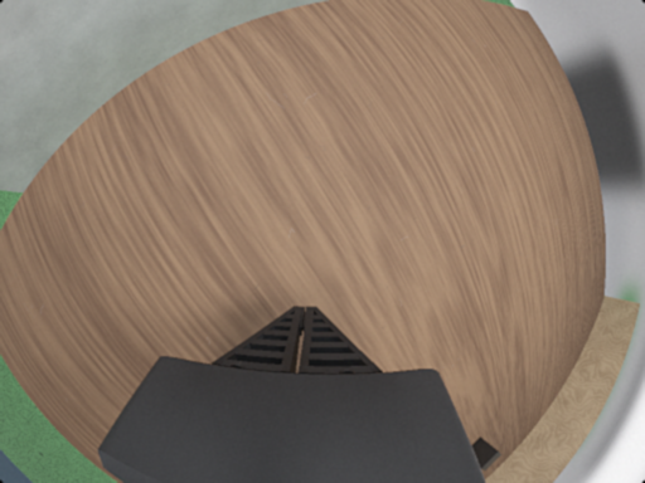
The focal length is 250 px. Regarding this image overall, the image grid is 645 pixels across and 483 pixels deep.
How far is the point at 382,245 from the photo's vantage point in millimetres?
175

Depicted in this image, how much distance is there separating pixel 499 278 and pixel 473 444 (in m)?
0.292

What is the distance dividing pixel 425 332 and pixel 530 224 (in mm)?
200

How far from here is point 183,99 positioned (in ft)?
0.426

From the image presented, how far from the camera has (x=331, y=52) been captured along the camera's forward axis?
15.4 cm

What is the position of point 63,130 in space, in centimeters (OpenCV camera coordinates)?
(-40.7, -17.5, 20.8)

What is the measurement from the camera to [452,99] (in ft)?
0.612

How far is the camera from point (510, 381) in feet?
0.839

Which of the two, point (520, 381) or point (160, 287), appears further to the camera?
point (520, 381)

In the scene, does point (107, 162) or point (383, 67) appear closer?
point (107, 162)

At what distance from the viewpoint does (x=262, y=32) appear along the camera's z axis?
0.138 metres

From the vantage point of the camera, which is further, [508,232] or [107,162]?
[508,232]

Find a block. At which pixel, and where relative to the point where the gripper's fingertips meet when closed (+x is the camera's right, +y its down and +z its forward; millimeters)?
(485, 453), offset (259, 290, 97)

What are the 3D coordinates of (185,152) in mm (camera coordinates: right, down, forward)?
(-87, -56, 135)

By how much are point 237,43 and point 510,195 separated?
11.68 inches

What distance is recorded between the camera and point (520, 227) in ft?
0.737

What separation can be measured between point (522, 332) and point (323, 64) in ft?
1.262

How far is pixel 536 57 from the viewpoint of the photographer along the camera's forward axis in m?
0.247
